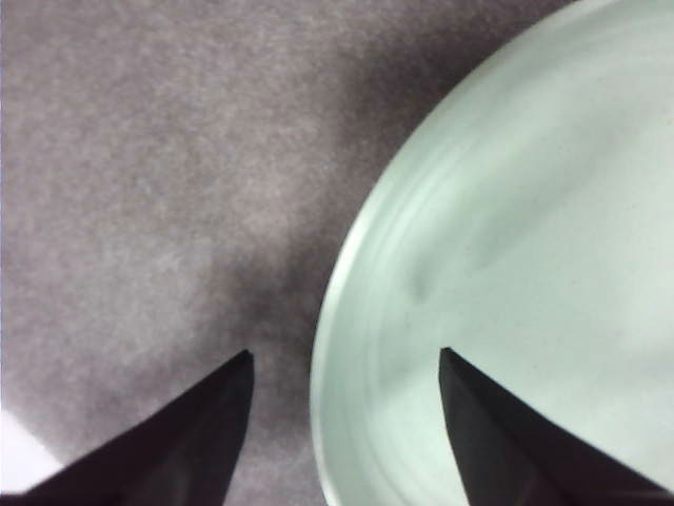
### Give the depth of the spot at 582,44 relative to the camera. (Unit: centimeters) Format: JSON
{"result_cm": 11.3}

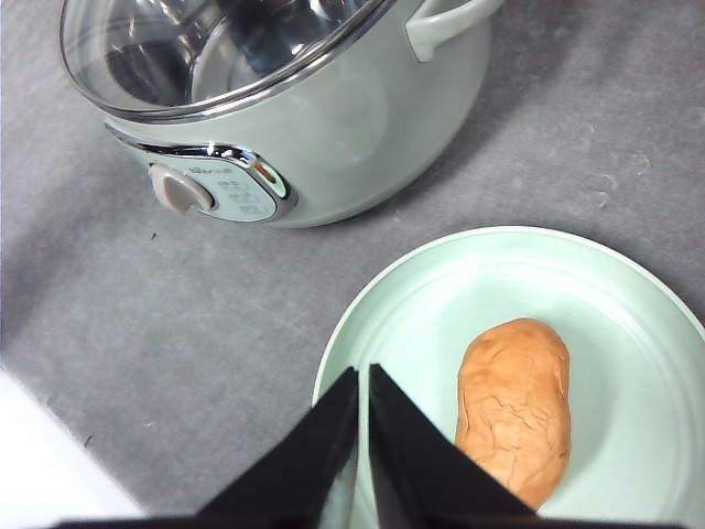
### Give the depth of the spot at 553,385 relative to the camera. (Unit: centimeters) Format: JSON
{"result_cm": 21.4}

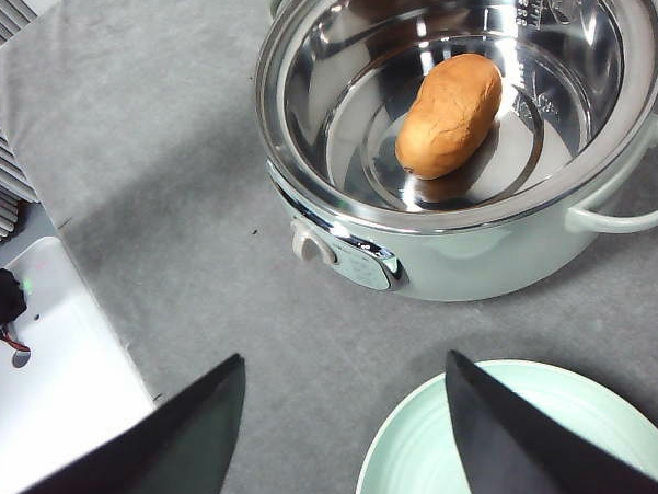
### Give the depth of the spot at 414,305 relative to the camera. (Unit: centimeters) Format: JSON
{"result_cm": 38.0}

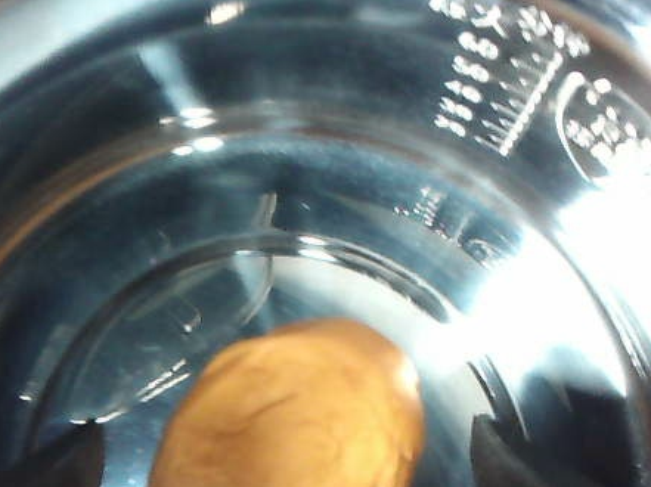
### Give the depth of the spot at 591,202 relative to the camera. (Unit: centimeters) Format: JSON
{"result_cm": 13.8}

